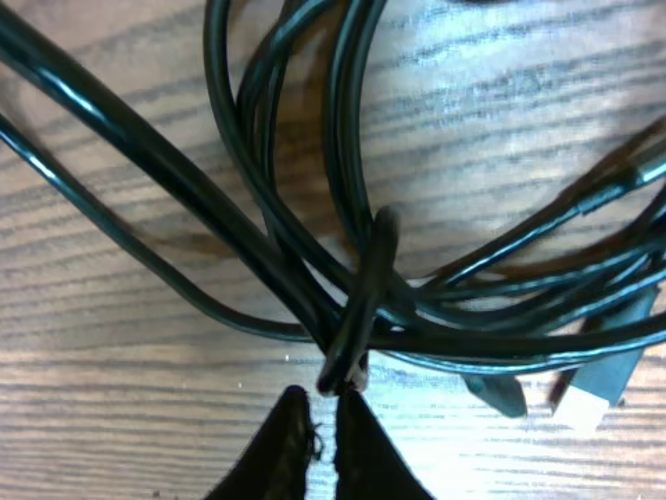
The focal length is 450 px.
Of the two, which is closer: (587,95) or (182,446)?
(587,95)

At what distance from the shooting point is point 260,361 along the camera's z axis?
14.7 cm

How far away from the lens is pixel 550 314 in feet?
0.427

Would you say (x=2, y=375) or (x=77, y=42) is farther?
(x=2, y=375)

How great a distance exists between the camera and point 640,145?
4.73 inches

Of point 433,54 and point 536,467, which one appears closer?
point 433,54

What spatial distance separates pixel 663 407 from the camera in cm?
14.5

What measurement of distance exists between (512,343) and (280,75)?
9.4 centimetres

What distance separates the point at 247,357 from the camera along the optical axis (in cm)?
14.7

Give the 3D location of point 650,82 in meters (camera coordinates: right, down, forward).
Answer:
(0.081, -0.043, 0.115)

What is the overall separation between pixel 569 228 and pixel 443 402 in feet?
0.220

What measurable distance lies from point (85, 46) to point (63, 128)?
2.4 centimetres

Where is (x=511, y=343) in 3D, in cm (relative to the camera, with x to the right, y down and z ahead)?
(4.8, 2.5, 12.1)

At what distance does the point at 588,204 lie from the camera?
0.406 ft

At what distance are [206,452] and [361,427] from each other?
10.9 centimetres

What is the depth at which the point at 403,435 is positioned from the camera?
153 mm

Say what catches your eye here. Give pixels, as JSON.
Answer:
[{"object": "cables", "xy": [465, 293]}, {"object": "short black band", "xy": [361, 297]}]

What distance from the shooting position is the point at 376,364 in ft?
0.475
